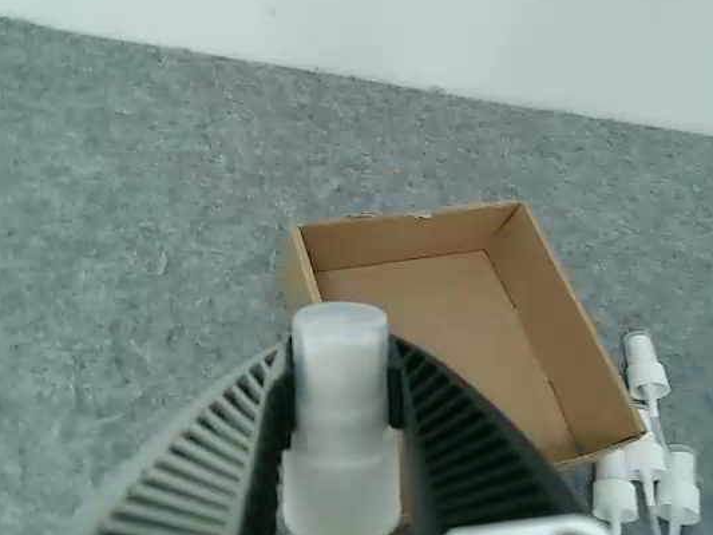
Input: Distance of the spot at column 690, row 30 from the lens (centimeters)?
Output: 56.9
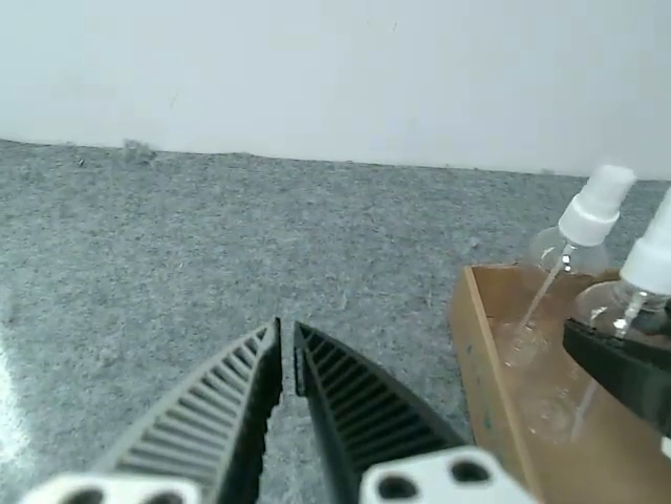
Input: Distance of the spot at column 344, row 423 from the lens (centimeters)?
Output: 9.2
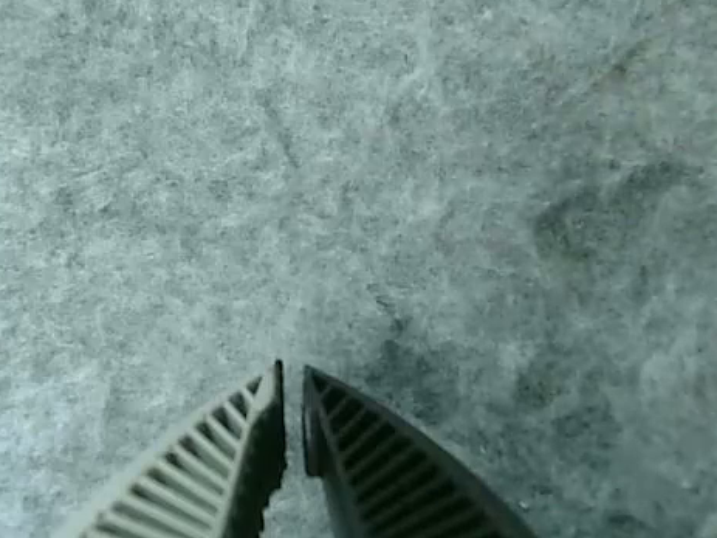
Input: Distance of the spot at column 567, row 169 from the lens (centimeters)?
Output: 15.3
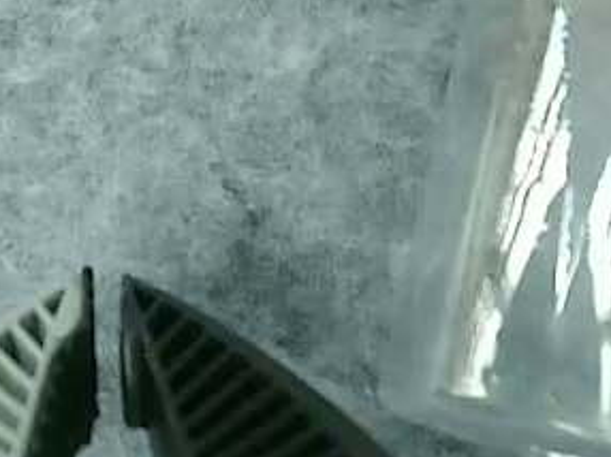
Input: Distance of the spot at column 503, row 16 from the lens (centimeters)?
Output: 15.8
